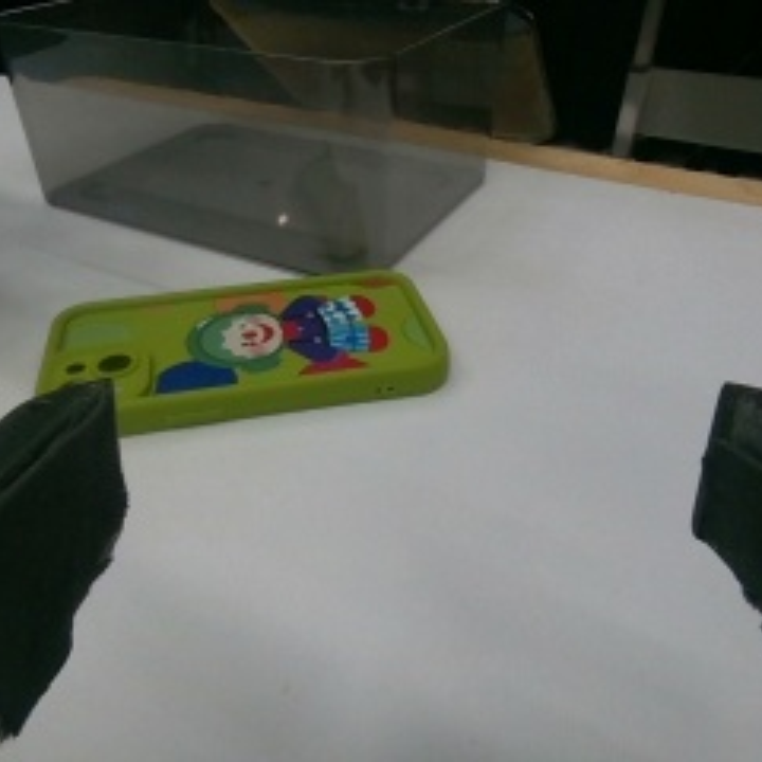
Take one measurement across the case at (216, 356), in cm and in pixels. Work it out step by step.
Actual size ≈ 15.0 cm
Edges: (38, 377), (438, 330)
Apparent size = sqrt((438 - 38)^2 + (377 - 330)^2) = 403 px
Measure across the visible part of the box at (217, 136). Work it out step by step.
Actual size ≈ 25.1 cm
Edges: (26, 136), (487, 136)
Apparent size = 487 - 26 = 461 px
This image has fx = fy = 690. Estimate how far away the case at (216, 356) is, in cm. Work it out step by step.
Distance from the camera = focal length * actual size / apparent size = 690 * 15.0 / 403 = 25.7 cm
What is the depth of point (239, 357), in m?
0.258
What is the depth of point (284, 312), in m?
0.282
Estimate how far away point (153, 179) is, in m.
0.343
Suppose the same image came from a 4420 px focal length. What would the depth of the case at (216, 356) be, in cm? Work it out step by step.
Distance from the camera = focal length * actual size / apparent size = 4420 * 15.0 / 403 = 164.5 cm
